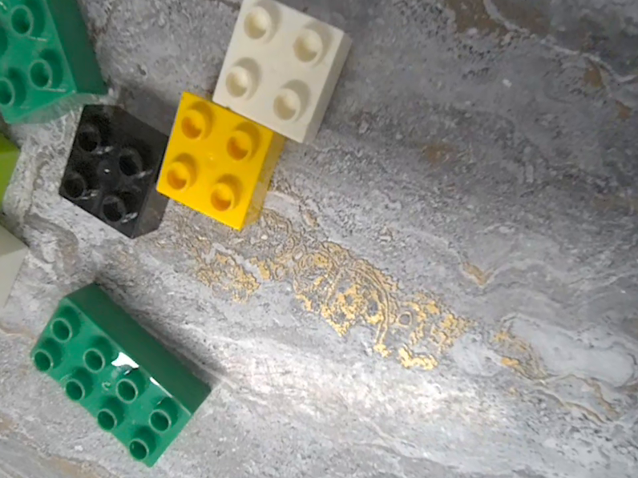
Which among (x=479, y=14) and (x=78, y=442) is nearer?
(x=479, y=14)

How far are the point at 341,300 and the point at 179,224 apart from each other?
0.216 feet

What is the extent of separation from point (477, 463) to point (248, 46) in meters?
0.153

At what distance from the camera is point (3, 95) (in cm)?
18.2

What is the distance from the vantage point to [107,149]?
180 mm

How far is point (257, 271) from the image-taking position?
19.7 cm

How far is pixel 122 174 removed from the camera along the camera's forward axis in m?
0.176

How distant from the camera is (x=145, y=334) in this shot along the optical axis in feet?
0.677

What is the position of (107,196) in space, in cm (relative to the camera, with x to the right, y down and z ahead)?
(-7.2, -1.3, 17.8)

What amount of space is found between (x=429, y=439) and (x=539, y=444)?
0.121ft

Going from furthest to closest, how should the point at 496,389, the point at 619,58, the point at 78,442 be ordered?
the point at 78,442
the point at 496,389
the point at 619,58

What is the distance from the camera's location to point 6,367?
226 millimetres

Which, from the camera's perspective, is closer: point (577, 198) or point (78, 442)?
point (577, 198)

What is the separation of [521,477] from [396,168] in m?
0.111

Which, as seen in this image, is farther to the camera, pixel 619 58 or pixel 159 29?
pixel 159 29

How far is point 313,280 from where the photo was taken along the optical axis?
19.3 cm

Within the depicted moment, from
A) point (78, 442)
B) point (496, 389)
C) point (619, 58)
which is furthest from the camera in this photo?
point (78, 442)

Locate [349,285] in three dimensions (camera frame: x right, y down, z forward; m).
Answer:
(0.010, 0.016, 0.191)

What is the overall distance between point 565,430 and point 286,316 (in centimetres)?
10.2

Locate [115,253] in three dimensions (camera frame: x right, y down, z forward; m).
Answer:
(-0.081, 0.006, 0.207)

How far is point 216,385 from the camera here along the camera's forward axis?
0.208 meters

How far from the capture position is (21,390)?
0.743ft

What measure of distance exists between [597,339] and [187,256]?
143mm
